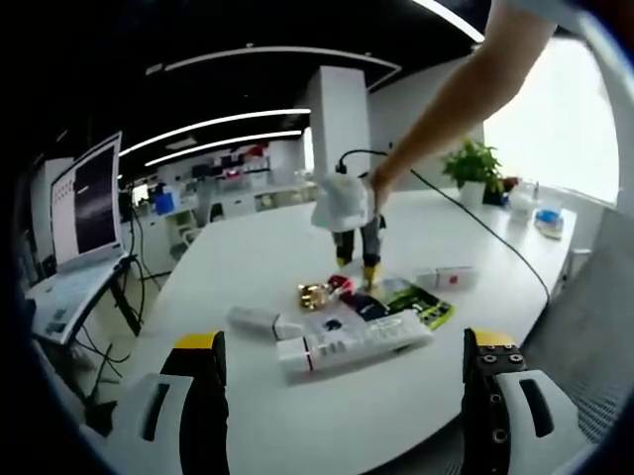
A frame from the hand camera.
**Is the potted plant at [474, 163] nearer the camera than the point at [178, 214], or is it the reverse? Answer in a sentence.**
Of the potted plant at [474, 163] and the point at [178, 214], the lower depth value goes to the potted plant at [474, 163].

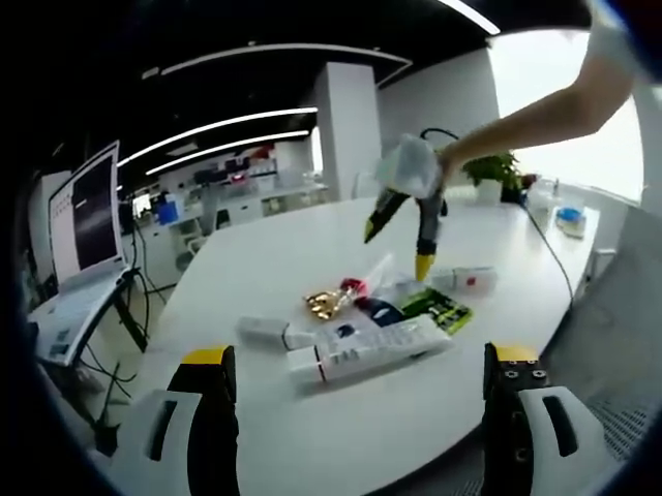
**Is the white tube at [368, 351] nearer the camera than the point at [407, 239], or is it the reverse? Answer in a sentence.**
Of the white tube at [368, 351] and the point at [407, 239], the lower depth value goes to the white tube at [368, 351].

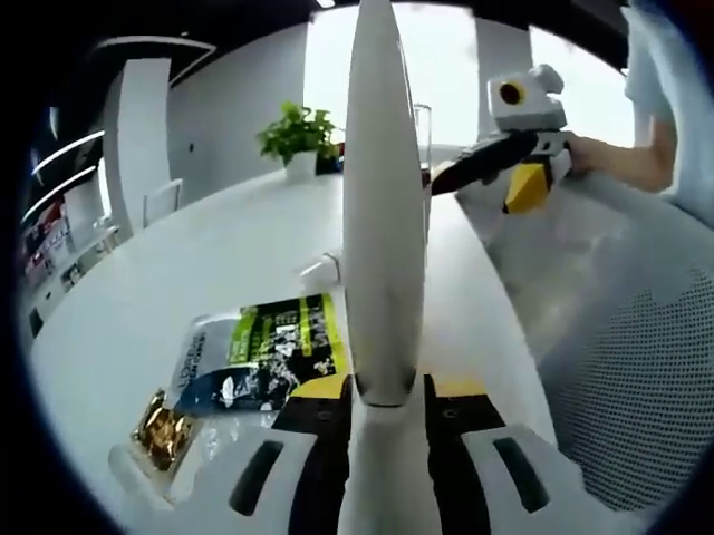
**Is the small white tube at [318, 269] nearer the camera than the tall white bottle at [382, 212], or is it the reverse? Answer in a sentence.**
Of the small white tube at [318, 269] and the tall white bottle at [382, 212], the lower depth value goes to the tall white bottle.

